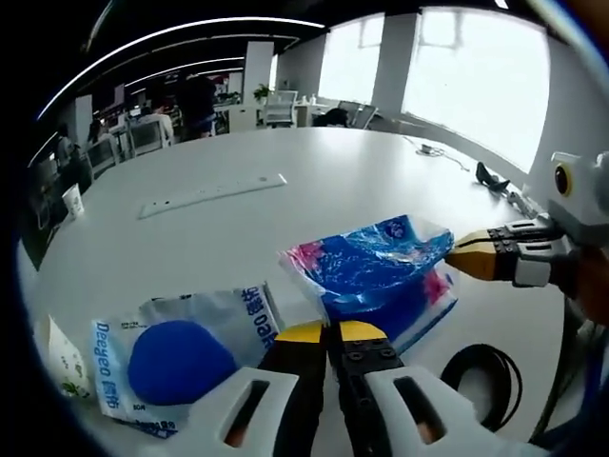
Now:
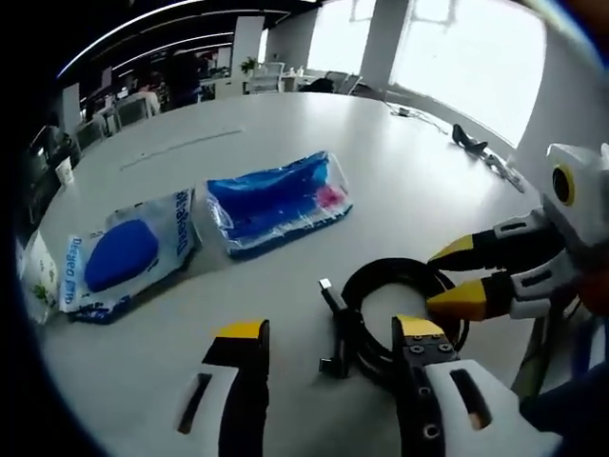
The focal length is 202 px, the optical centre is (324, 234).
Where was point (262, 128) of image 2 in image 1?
[305, 181]
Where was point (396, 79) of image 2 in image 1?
[408, 108]
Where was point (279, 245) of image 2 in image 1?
hidden
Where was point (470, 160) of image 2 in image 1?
[493, 200]
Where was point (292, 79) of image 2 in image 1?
[305, 108]
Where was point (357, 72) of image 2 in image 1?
[369, 102]
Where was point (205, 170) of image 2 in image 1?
[258, 246]
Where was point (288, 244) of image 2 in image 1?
hidden
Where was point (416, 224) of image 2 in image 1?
[476, 302]
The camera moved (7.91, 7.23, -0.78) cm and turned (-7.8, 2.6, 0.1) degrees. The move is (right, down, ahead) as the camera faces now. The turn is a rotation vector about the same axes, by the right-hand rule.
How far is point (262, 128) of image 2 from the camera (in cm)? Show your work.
Match in image 1: (305, 181)
Lens distortion: too large to triangulate
Estimated depth ≈ 37.4 cm
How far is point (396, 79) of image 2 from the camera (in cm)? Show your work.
Match in image 1: (408, 108)
Lens distortion: too large to triangulate
Estimated depth ≈ 186.5 cm
